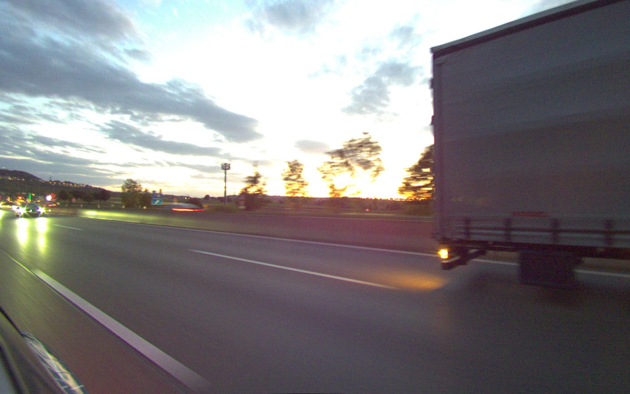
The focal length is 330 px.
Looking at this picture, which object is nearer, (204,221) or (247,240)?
(247,240)

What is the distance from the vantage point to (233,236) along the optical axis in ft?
46.9

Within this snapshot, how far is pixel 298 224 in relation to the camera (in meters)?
12.8

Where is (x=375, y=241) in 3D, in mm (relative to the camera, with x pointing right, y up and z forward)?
(2094, -1419, 10435)

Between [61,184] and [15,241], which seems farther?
[61,184]

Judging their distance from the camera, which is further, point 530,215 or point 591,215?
point 530,215

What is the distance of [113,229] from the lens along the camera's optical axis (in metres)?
18.3

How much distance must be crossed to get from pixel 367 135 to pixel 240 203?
81.6 feet

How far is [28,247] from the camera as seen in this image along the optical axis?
36.9 ft

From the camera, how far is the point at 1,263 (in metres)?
8.10

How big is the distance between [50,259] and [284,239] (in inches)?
289

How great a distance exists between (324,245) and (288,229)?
2.50 m

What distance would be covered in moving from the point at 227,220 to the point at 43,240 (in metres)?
7.29

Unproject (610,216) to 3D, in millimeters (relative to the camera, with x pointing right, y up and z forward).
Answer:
(3669, -242, 4002)

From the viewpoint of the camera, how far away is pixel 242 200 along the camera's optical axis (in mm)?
47917

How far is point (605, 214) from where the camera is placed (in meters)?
4.02

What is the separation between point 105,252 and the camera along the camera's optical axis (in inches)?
388

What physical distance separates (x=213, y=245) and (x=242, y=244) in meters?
0.97

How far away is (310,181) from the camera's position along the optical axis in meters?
45.2

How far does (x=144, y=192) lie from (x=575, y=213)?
287 ft

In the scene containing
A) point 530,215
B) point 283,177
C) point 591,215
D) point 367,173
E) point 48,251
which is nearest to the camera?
point 591,215

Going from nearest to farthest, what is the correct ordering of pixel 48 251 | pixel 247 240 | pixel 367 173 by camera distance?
1. pixel 48 251
2. pixel 247 240
3. pixel 367 173

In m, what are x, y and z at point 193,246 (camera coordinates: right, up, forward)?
(-3.94, -1.66, 11.04)
